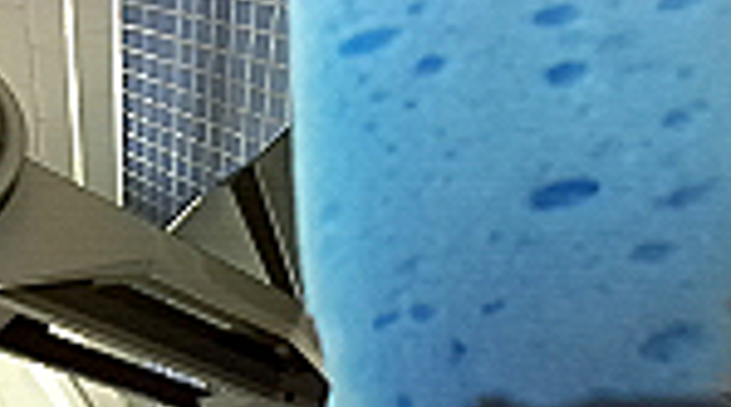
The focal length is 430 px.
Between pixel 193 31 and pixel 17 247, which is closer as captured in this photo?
pixel 17 247

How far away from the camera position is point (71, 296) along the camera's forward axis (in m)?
0.239

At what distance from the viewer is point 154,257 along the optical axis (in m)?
0.270

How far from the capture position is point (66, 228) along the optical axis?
240 millimetres

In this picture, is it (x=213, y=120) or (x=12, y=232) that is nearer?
(x=12, y=232)

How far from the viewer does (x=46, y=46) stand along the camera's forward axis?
918 mm

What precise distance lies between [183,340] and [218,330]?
1.63 inches

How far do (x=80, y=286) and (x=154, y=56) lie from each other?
2.879 ft

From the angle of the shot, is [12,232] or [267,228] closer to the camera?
[12,232]

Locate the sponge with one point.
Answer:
(532, 188)

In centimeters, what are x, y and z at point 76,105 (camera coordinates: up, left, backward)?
(23.7, 69.7, -101.0)

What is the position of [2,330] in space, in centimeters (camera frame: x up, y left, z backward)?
(-8.3, 23.6, -27.2)

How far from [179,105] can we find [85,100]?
26.9cm

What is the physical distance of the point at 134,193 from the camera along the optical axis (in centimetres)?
114.6

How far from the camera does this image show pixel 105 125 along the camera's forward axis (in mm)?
1087

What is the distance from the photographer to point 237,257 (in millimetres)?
552

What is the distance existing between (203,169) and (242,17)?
1.156ft

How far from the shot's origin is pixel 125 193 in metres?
1.169
